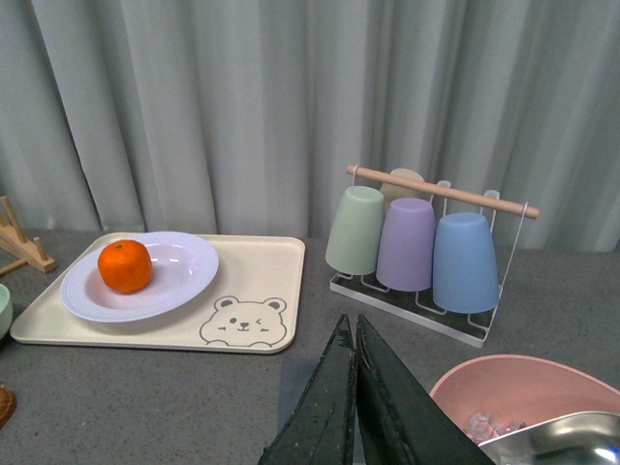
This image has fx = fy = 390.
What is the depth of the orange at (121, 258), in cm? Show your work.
True size ≈ 8.0 cm
Endpoints: (113, 242), (137, 289)
Apparent size = √((137 − 113)² + (289 − 242)²) = 53 px
Depth = focal length × true size ÷ apparent size = 390 × 8.0 ÷ 53 = 58.9 cm
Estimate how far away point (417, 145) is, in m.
0.66
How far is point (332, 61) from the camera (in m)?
0.60
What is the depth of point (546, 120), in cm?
63.9
